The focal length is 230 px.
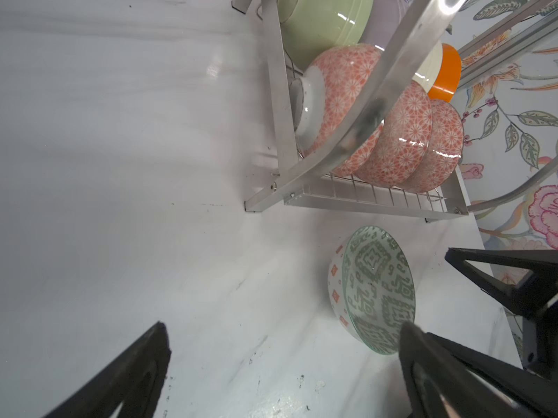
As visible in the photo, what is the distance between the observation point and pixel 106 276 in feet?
0.56

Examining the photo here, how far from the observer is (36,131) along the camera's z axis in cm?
16.8

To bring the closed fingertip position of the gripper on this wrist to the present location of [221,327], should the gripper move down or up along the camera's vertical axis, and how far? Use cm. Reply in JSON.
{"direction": "down", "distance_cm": 4.6}

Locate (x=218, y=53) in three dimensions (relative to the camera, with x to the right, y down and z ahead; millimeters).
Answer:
(-71, -172, 274)

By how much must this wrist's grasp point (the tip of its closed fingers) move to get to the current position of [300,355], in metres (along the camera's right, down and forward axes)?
(0.020, 0.088, 0.141)

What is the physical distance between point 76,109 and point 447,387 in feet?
0.87

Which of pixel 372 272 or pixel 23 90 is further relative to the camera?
pixel 372 272

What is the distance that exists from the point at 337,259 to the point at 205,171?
153 mm

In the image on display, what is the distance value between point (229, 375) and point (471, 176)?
79.8 centimetres

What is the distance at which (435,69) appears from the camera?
300mm

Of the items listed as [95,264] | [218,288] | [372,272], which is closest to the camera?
[95,264]

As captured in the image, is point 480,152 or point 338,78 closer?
point 338,78

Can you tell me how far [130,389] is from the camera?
7.5 cm

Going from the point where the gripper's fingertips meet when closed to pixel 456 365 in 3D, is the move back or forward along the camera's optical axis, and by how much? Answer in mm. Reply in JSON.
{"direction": "back", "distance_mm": 25}

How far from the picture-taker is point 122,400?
72mm

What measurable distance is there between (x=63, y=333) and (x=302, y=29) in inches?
11.83

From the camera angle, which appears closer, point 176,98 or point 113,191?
point 113,191

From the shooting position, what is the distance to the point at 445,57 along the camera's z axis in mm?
331

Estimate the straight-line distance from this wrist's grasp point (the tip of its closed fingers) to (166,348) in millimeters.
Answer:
46

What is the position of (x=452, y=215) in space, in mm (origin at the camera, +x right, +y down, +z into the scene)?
(284, 9, 377)

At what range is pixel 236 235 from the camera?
0.758ft

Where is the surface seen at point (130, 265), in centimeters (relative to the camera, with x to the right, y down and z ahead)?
(-11.1, 3.9, 17.9)

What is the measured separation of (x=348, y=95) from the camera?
7.03 inches

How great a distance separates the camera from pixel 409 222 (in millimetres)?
413

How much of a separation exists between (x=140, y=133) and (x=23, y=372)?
0.17 metres

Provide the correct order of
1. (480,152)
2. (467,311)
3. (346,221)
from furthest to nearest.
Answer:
1. (480,152)
2. (467,311)
3. (346,221)

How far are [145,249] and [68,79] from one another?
5.49 inches
